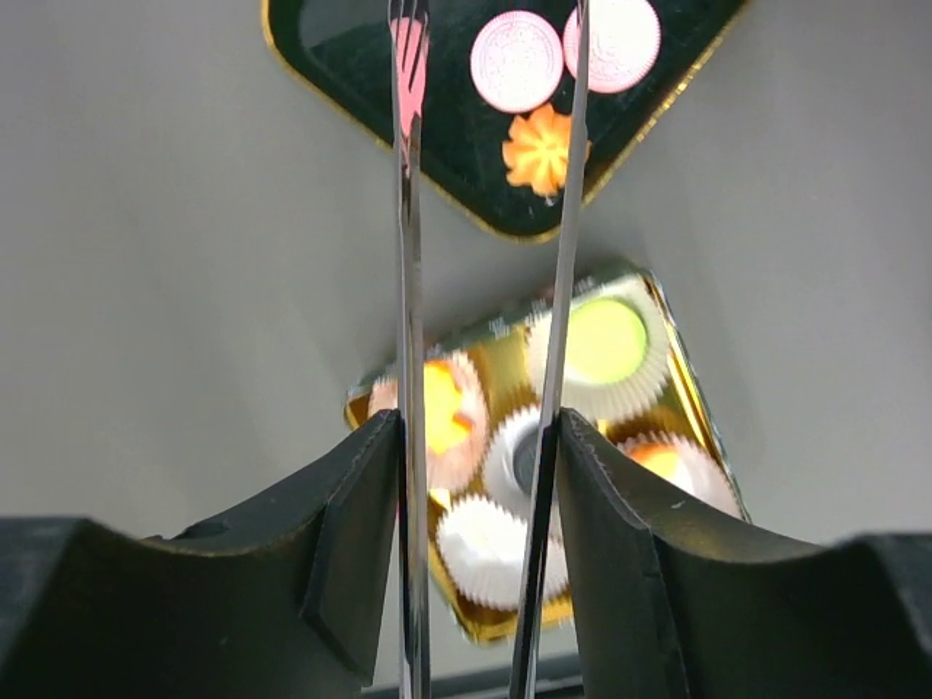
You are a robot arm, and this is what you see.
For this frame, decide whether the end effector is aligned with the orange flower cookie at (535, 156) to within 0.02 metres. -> no
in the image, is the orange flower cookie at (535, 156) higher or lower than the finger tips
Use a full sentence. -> The orange flower cookie at (535, 156) is higher in the image.
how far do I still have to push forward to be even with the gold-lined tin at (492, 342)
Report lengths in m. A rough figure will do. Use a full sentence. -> To be level with the gold-lined tin at (492, 342), the gripper must still advance 0.11 metres.
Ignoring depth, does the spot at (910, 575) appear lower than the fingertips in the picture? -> Yes.
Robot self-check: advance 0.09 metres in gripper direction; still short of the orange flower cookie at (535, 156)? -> yes
